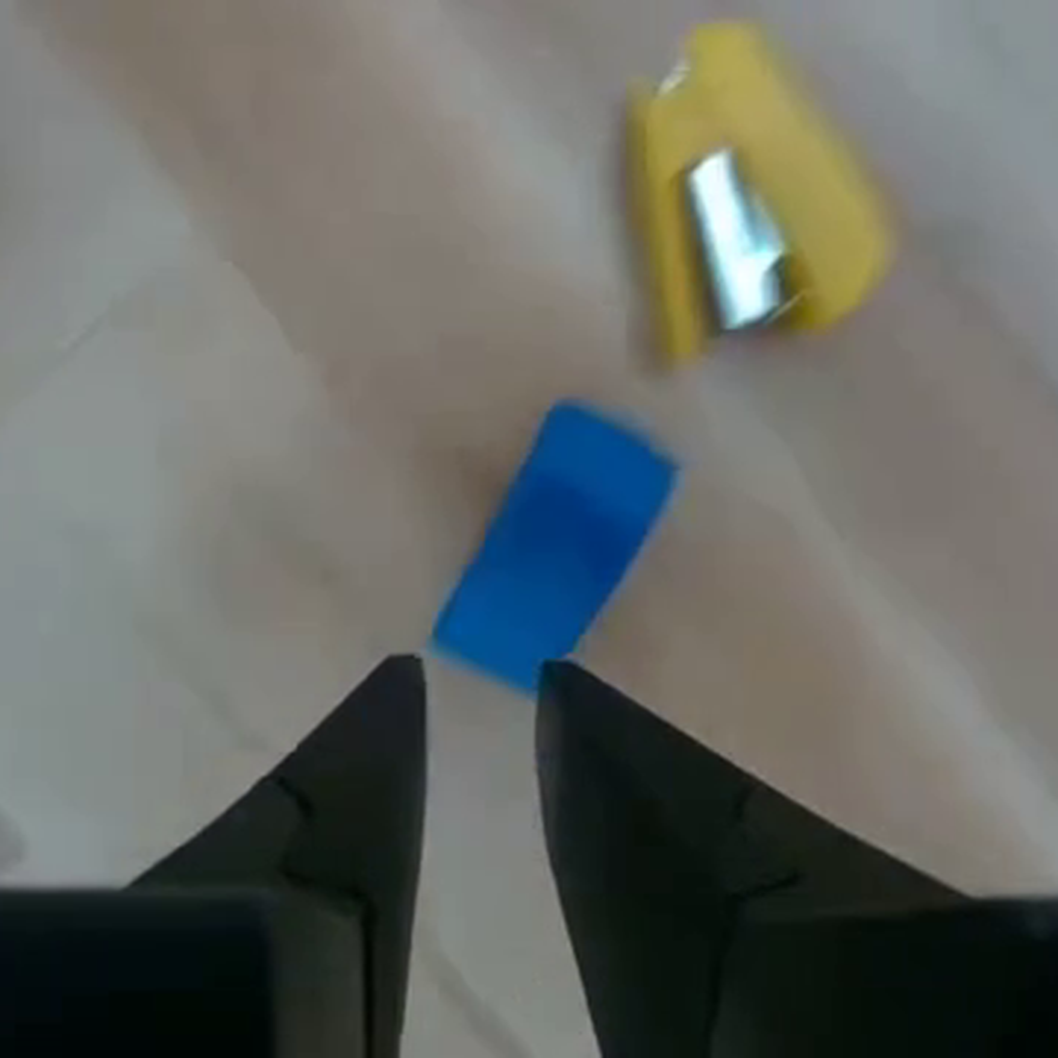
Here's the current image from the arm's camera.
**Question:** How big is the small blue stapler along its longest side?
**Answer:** 3.9 cm

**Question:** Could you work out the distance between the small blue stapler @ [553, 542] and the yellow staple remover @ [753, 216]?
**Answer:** 4.8 cm

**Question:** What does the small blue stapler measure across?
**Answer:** 1.9 cm

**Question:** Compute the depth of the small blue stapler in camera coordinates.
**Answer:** 12.5 cm

